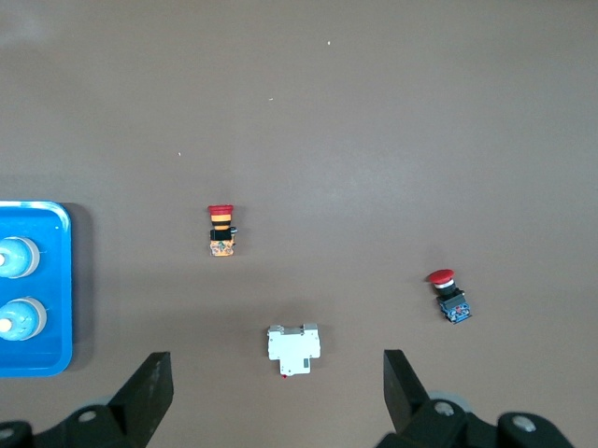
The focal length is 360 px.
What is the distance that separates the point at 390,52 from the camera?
56.8cm

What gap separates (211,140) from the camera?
56.7 cm

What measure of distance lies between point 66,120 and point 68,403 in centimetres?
44.9

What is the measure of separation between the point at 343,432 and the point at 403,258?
29.9 cm

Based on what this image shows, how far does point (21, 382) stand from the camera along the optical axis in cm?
56.8

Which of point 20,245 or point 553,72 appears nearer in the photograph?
point 20,245

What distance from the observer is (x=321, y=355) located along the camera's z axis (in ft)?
1.89

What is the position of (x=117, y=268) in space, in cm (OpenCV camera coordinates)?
(-29.0, 6.8, 56.8)

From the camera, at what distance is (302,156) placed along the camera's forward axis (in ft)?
1.87

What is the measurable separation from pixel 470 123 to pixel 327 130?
22.9 cm

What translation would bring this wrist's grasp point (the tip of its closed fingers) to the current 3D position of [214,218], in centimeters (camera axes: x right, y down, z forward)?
(-11.8, -7.0, 37.6)

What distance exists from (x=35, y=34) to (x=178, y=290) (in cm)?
45.7

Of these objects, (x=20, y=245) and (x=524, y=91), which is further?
(x=524, y=91)

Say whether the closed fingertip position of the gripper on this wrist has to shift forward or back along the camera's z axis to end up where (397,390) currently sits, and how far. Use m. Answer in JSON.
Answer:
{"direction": "back", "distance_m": 0.038}

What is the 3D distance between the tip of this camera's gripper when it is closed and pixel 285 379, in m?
0.45

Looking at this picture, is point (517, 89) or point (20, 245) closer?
point (20, 245)

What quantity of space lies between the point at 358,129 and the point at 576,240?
0.40 m

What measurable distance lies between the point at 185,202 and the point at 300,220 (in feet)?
0.60

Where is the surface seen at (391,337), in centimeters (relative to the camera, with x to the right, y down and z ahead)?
(14.6, 18.0, 57.8)

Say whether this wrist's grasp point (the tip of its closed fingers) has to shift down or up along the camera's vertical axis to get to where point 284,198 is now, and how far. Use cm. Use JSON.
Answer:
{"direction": "up", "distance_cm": 10.2}

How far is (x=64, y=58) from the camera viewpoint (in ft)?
1.84

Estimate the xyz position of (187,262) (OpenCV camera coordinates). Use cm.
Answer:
(-17.9, 5.9, 57.0)

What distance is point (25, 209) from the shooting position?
1.751 feet

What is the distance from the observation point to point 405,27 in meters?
0.57

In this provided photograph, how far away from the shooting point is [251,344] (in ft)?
1.89
